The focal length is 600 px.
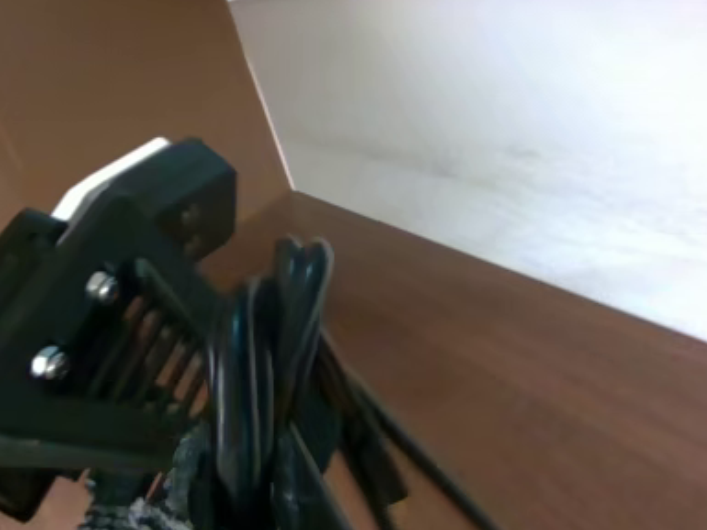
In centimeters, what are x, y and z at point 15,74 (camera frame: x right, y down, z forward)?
(-47.0, -26.7, 75.7)

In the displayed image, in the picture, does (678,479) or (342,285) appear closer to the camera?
(678,479)

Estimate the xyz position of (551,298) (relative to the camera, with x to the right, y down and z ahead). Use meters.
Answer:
(0.223, 0.037, 0.733)

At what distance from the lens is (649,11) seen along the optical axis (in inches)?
19.67

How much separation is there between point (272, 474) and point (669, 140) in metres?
0.561

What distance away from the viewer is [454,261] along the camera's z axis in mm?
834

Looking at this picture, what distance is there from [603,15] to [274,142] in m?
0.657

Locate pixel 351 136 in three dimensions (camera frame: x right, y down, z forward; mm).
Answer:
(-5, -193, 898)

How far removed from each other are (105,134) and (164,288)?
2.734 ft

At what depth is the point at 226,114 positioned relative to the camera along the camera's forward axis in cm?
100.1

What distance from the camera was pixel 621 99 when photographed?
55.7 centimetres

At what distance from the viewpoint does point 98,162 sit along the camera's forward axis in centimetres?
87.3

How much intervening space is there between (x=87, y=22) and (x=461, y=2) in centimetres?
53.0

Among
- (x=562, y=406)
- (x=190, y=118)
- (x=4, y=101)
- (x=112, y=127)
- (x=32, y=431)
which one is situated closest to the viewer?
(x=32, y=431)

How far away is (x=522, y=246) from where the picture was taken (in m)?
0.754

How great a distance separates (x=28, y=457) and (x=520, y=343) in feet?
2.039

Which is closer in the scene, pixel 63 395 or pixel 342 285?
pixel 63 395

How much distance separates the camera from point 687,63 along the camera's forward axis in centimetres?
50.1

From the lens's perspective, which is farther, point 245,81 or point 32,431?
point 245,81

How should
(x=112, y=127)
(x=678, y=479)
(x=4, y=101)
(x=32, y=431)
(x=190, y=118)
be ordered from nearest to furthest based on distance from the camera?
(x=32, y=431) → (x=678, y=479) → (x=4, y=101) → (x=112, y=127) → (x=190, y=118)

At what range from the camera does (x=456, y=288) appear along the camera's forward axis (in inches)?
30.94

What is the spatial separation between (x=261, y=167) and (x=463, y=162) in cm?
44.9

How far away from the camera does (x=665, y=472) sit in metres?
0.535
